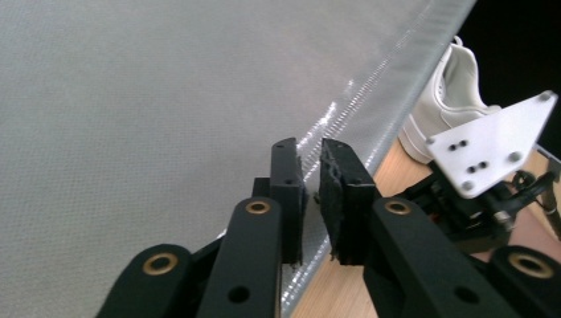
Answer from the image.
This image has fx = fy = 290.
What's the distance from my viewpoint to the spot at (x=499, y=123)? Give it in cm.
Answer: Approx. 19.0 centimetres.
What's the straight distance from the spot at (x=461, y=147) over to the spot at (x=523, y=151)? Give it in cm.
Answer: Approx. 3.3 centimetres.
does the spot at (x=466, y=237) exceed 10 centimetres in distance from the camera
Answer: Yes.
